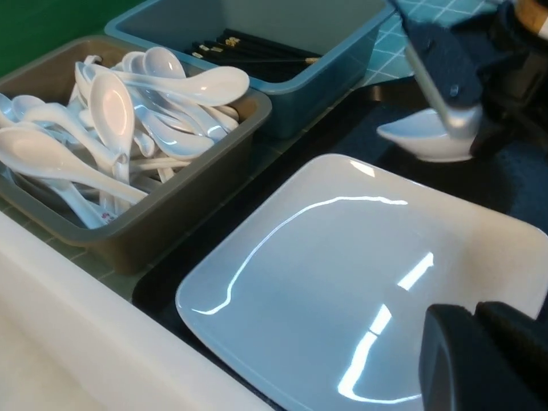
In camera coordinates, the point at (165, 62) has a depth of 53 cm.
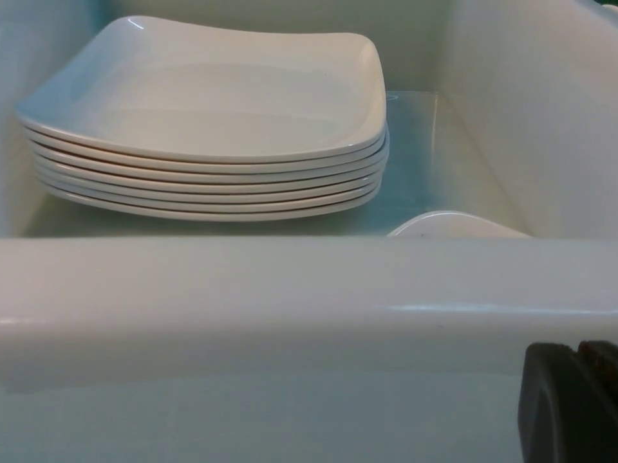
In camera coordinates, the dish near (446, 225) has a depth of 35 cm.
